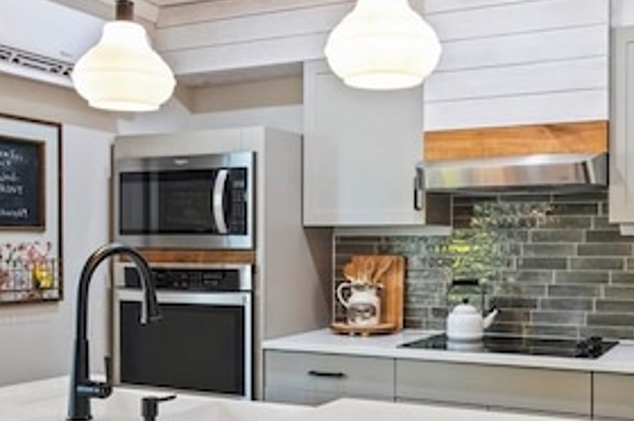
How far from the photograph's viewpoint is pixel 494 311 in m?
3.49

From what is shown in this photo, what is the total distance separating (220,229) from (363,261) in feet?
2.34

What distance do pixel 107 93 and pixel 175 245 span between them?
5.79 ft

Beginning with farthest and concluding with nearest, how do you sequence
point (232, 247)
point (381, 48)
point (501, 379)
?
point (232, 247)
point (501, 379)
point (381, 48)

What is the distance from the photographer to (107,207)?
3903 millimetres

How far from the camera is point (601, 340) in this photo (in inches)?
126

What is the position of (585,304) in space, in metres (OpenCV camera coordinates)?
(1.12, 0.39, 3.32)

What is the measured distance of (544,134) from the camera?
3.09 metres

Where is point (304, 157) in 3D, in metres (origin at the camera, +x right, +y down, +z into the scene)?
(-0.05, -0.24, 3.75)

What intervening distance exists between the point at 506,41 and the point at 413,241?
104cm

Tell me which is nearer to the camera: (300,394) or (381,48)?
(381,48)

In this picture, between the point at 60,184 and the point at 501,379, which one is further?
the point at 60,184

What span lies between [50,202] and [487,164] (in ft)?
6.03

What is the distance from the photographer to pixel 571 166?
2.96 metres

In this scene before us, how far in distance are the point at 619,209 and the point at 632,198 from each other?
7 cm

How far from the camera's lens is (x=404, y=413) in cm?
198

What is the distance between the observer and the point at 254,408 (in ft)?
6.78

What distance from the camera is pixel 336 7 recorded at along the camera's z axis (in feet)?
12.0

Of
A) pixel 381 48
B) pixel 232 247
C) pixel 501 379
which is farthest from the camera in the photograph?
pixel 232 247

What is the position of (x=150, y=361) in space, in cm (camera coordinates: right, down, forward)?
(-74, 68, 374)

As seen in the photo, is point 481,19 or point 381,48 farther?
point 481,19

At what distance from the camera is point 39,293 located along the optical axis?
11.5ft

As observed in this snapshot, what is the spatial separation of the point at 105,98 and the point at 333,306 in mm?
2161
